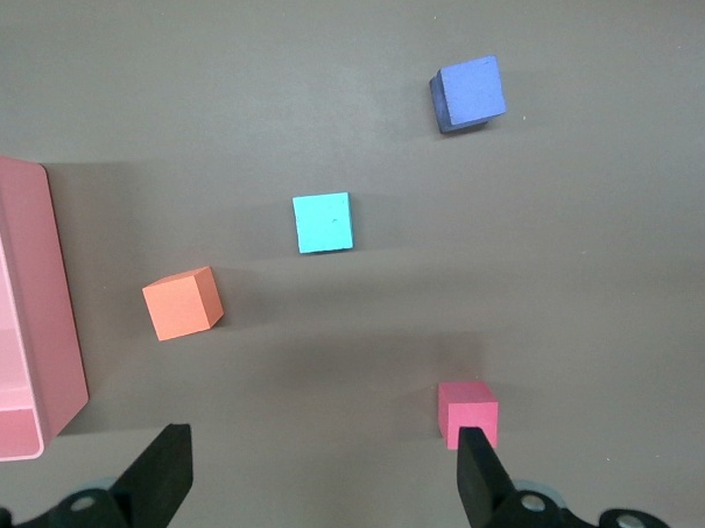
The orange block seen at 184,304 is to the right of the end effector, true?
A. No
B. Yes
A
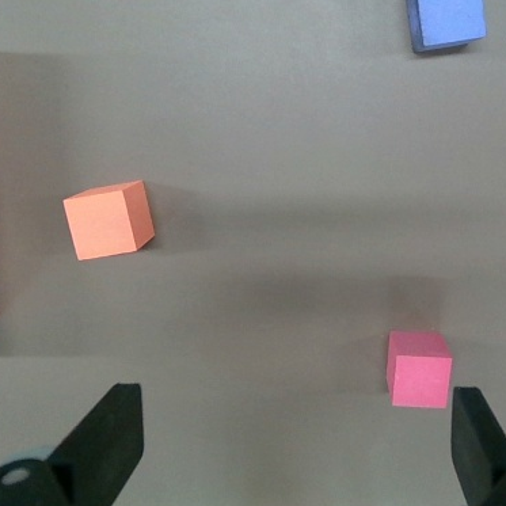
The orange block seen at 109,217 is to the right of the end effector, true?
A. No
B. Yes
A
